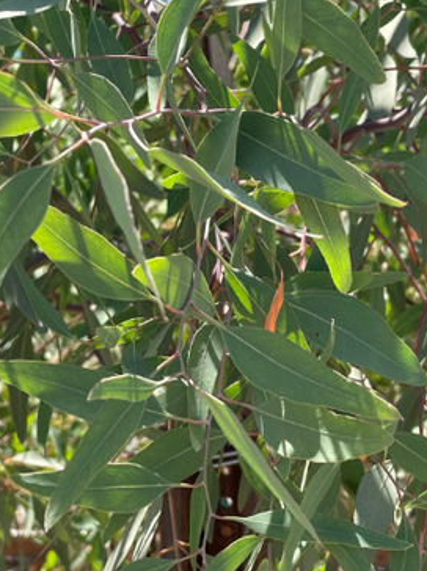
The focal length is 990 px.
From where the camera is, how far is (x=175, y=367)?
52 centimetres

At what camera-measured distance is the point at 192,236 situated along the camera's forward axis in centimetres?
76

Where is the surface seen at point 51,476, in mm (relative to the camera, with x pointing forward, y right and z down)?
(600, -100, 117)

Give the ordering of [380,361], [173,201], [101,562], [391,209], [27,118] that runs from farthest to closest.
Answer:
[101,562], [391,209], [173,201], [380,361], [27,118]

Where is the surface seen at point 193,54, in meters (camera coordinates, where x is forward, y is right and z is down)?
(0.49, -0.01, -0.11)

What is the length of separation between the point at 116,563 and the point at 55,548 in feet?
3.20

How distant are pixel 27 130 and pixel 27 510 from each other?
157cm

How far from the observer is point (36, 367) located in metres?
0.43

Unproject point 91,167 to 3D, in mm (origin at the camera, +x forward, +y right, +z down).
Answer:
(1392, -172, -167)

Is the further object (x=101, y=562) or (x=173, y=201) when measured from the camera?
(x=101, y=562)

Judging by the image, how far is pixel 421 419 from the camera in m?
0.65

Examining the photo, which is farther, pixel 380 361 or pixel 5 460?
pixel 5 460

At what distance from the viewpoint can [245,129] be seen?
407mm

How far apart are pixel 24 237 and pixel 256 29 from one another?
0.43 m

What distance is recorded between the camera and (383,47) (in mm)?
757

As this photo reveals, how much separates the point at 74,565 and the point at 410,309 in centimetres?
120

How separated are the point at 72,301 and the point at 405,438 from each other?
877mm

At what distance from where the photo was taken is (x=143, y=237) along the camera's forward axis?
1.01 meters

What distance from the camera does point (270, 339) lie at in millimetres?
376

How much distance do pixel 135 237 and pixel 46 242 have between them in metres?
0.12

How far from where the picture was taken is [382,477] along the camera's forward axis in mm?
572

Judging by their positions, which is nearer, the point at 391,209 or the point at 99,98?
the point at 99,98

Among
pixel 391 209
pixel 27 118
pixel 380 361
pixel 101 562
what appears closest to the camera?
pixel 27 118
